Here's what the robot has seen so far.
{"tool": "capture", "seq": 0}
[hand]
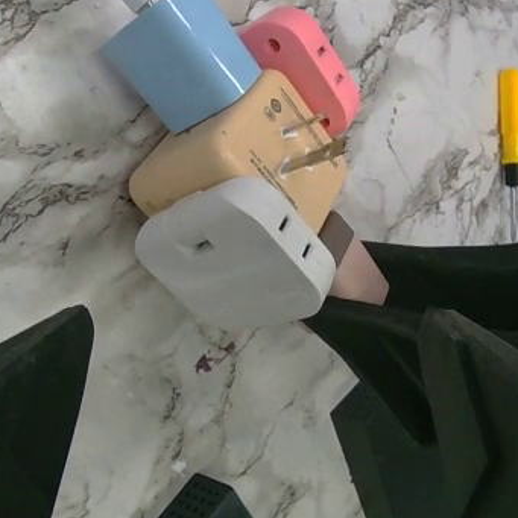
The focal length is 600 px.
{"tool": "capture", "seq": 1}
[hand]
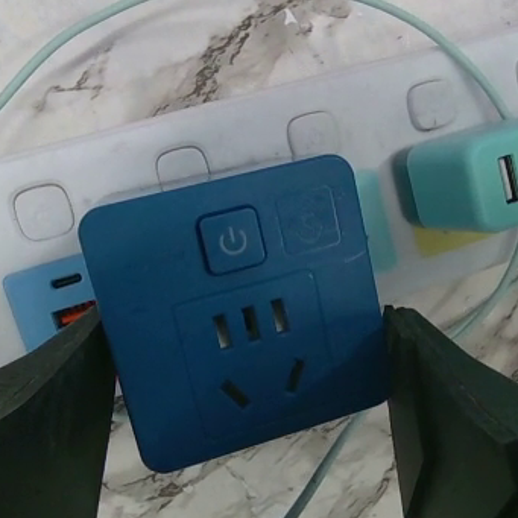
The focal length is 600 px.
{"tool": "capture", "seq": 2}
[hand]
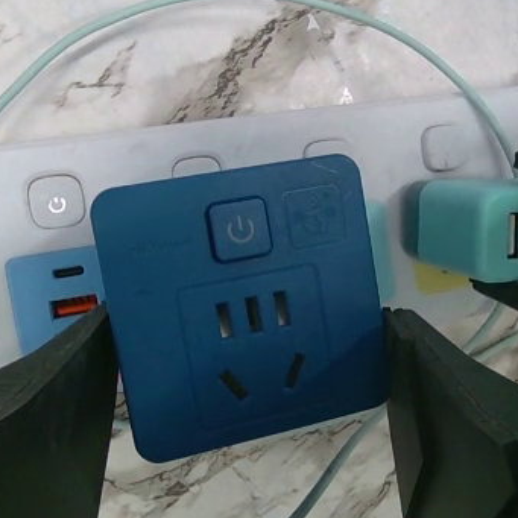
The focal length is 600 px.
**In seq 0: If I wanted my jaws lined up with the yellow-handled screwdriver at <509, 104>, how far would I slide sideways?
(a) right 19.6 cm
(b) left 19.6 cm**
a

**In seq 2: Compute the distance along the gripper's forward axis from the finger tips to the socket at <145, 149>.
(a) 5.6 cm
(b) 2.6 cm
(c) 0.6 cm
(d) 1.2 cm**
a

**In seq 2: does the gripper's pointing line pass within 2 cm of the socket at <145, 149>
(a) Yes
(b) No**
b

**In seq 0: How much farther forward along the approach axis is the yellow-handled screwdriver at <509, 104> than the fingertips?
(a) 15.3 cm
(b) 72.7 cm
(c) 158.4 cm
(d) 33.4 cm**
d

